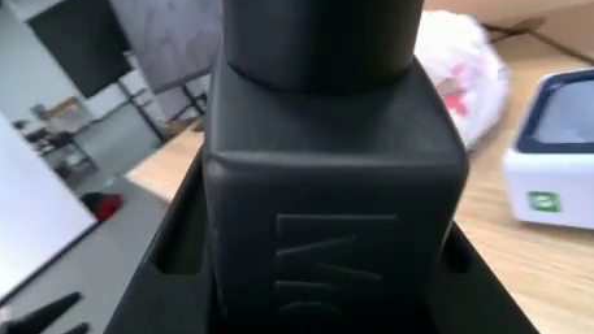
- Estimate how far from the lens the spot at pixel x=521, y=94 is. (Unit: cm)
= 49.2
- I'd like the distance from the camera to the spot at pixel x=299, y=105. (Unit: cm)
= 6.4
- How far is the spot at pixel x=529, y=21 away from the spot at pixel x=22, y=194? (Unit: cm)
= 383.6
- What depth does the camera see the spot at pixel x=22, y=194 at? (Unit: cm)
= 338.3
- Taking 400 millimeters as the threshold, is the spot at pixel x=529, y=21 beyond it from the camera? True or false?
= true
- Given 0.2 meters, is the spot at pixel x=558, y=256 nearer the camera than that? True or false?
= false
